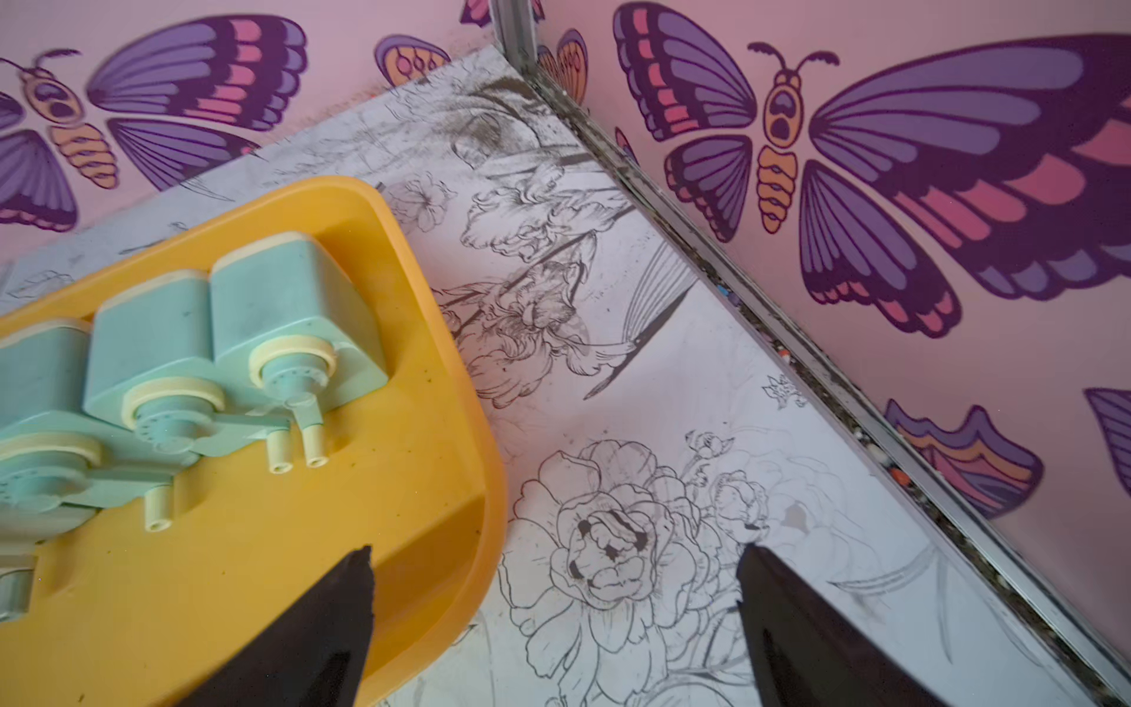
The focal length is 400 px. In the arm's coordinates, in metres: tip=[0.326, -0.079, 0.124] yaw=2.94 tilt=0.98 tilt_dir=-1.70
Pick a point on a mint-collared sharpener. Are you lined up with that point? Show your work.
Mint-collared sharpener: pixel (296, 340)
Where the gripper would land, going straight down: (583, 582)
Gap right in the image: about -0.129 m
Gap up in the image: about 0.091 m
Image right, in the arm's axes = (cos(yaw), sin(yaw)) = (cos(2.94), sin(2.94)) = (-0.980, 0.200)
Image up, in the arm's axes = (-sin(yaw), cos(yaw)) = (-0.200, -0.980)
Move = gap right * image right + gap up * image up = -0.129 * (-0.980, 0.200) + 0.091 * (-0.200, -0.980) = (0.108, -0.115) m
Target = tip + move = (0.326, -0.079) + (0.108, -0.115) = (0.434, -0.194) m
Length of the move = sqrt(0.108^2 + (-0.115)^2) = 0.158 m
Lined up (within 0.02 m)? 0.158 >= 0.02, so no
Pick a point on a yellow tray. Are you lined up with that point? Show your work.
Yellow tray: pixel (147, 605)
Where the gripper would land, going straight down: (583, 582)
Gap right in the image: about -0.233 m
Gap up in the image: about -0.012 m
Image right, in the arm's axes = (cos(yaw), sin(yaw)) = (cos(2.94), sin(2.94)) = (-0.980, 0.200)
Image up, in the arm's axes = (-sin(yaw), cos(yaw)) = (-0.200, -0.980)
Move = gap right * image right + gap up * image up = -0.233 * (-0.980, 0.200) + (-0.012) * (-0.200, -0.980) = (0.231, -0.035) m
Target = tip + move = (0.326, -0.079) + (0.231, -0.035) = (0.557, -0.114) m
Length of the move = sqrt(0.231^2 + (-0.035)^2) = 0.234 m
Lined up (within 0.02 m)? 0.234 >= 0.02, so no
